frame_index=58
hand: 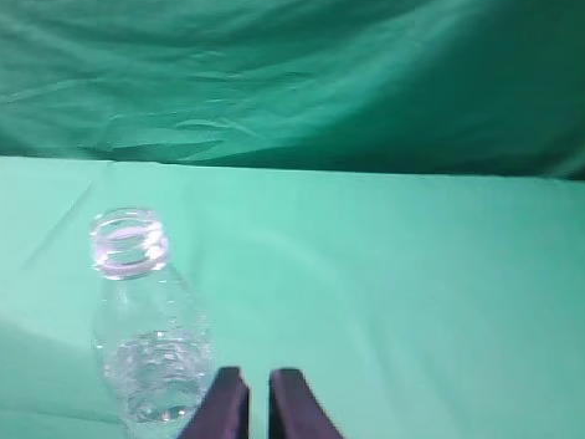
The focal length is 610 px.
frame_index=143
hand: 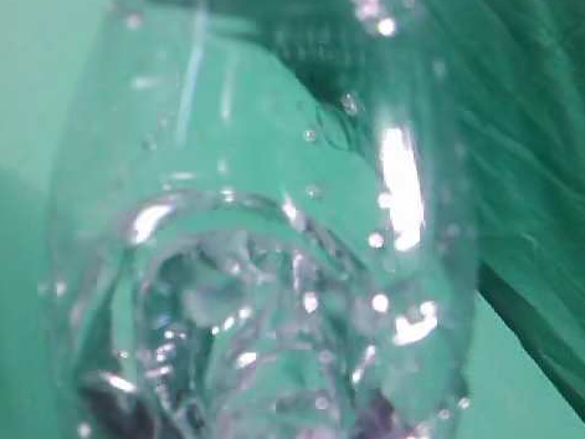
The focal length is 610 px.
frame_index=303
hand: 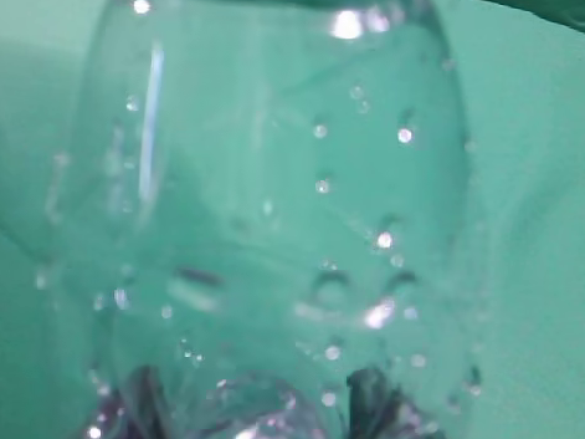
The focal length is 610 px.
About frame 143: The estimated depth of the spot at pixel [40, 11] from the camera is 40.2cm.
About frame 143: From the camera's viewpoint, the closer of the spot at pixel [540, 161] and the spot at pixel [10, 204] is the spot at pixel [10, 204].
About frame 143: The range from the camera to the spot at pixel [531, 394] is 41.3cm.
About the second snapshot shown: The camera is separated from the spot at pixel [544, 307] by 42.8cm.
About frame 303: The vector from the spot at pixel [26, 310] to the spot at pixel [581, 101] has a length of 29.4cm.
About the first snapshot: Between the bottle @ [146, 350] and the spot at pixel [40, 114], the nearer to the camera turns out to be the bottle @ [146, 350].
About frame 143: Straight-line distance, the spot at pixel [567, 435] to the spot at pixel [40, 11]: 44.3cm.
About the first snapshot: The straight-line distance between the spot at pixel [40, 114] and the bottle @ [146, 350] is 50.2cm.
